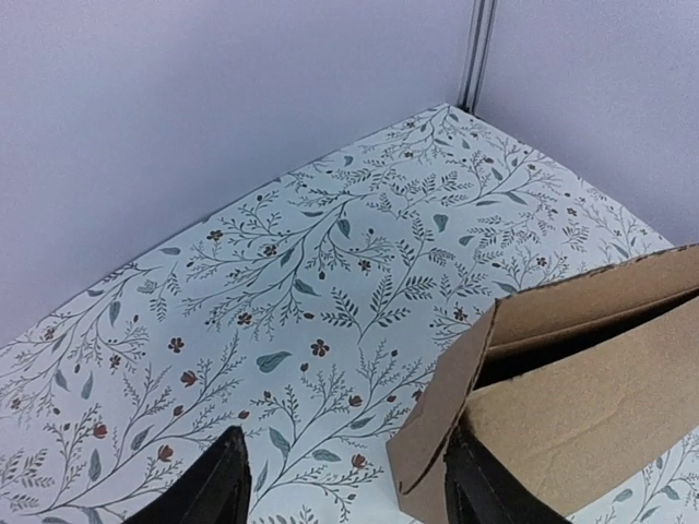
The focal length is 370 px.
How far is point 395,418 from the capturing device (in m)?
0.293

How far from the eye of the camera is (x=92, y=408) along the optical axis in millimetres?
281

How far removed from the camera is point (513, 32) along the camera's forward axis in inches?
20.96

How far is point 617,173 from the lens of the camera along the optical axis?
511mm

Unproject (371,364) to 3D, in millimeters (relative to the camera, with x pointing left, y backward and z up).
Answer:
(-23, -326, -97)

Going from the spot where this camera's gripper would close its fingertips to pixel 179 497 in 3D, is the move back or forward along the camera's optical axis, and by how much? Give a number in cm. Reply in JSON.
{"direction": "back", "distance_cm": 3.5}

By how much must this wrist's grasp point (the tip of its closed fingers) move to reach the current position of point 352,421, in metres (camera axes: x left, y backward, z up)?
(-0.005, -0.199, -0.086)

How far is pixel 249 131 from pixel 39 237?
27.1 centimetres

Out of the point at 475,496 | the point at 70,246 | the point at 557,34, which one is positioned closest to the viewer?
the point at 475,496

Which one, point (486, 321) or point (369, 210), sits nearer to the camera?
point (486, 321)

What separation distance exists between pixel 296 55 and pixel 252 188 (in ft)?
0.596

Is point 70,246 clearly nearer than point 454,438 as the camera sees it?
No

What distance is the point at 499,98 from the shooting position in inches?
24.94

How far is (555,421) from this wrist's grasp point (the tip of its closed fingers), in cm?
8.0

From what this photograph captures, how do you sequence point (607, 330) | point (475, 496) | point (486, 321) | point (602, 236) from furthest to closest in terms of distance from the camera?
1. point (602, 236)
2. point (607, 330)
3. point (486, 321)
4. point (475, 496)

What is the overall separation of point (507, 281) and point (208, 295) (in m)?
0.324

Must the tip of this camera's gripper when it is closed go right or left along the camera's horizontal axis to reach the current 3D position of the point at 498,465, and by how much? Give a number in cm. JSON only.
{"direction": "right", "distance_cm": 3.4}

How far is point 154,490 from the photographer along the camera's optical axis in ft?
0.792

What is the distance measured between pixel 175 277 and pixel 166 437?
7.02 inches

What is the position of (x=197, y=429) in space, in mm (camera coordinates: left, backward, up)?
(129, -281, -150)

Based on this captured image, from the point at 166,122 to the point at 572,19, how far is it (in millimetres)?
607

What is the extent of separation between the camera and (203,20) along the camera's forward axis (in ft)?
0.966

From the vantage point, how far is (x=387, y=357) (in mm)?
331

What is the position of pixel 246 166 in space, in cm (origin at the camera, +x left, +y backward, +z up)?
(12.6, -44.8, 11.3)

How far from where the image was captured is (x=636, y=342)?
0.128 meters

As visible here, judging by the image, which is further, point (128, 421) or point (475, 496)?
point (128, 421)

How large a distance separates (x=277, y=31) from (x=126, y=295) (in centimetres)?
34.0
